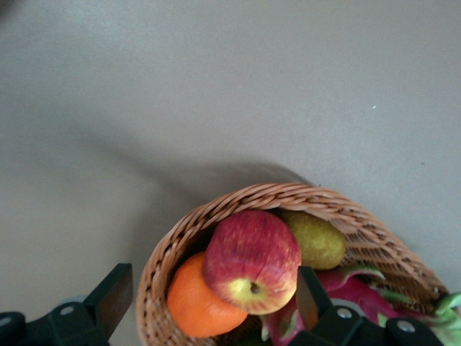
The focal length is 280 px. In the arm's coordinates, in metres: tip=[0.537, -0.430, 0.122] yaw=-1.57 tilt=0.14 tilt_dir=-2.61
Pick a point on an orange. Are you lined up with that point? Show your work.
Orange: at (199, 313)
Going straight down, the gripper lands at: (214, 262)
Error right in the image: about -0.014 m
Error up in the image: about -0.058 m
Image right, in the arm's axes = (cos(yaw), sin(yaw)) = (cos(-1.57), sin(-1.57)) = (0.001, -1.000)
Image up, in the arm's axes = (-sin(yaw), cos(yaw)) = (1.000, 0.001)
Move = error right * image right + error up * image up = -0.014 * (0.001, -1.000) + (-0.058) * (1.000, 0.001) = (-0.058, 0.014) m
New position = tip + move = (0.537, -0.430) + (-0.058, 0.014) = (0.479, -0.416) m
Length of the move = sqrt((-0.058)^2 + 0.014^2) = 0.060 m
Lined up (within 0.02 m)? 0.060 >= 0.02, so no
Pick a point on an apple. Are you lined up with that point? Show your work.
Apple: at (252, 262)
Going straight down, the gripper lands at: (214, 262)
Error right in the image: about 0.024 m
Error up in the image: about 0.003 m
Image right, in the arm's axes = (cos(yaw), sin(yaw)) = (cos(-1.57), sin(-1.57)) = (0.001, -1.000)
Image up, in the arm's axes = (-sin(yaw), cos(yaw)) = (1.000, 0.001)
Move = error right * image right + error up * image up = 0.024 * (0.001, -1.000) + 0.003 * (1.000, 0.001) = (0.003, -0.024) m
New position = tip + move = (0.537, -0.430) + (0.003, -0.024) = (0.540, -0.454) m
Length of the move = sqrt(0.003^2 + (-0.024)^2) = 0.024 m
Lined up (within 0.02 m)? 0.024 >= 0.02, so no
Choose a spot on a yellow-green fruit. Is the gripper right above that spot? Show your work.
Yellow-green fruit: at (322, 243)
Going straight down, the gripper lands at: (214, 262)
Error right in the image: about 0.088 m
Error up in the image: about -0.009 m (as if seen from straight overhead; perspective puts the point's pixel above the landing spot)
Image right, in the arm's axes = (cos(yaw), sin(yaw)) = (cos(-1.57), sin(-1.57)) = (0.001, -1.000)
Image up, in the arm's axes = (-sin(yaw), cos(yaw)) = (1.000, 0.001)
Move = error right * image right + error up * image up = 0.088 * (0.001, -1.000) + (-0.009) * (1.000, 0.001) = (-0.009, -0.088) m
New position = tip + move = (0.537, -0.430) + (-0.009, -0.088) = (0.528, -0.518) m
Length of the move = sqrt((-0.009)^2 + (-0.088)^2) = 0.088 m
Lined up (within 0.02 m)? 0.088 >= 0.02, so no
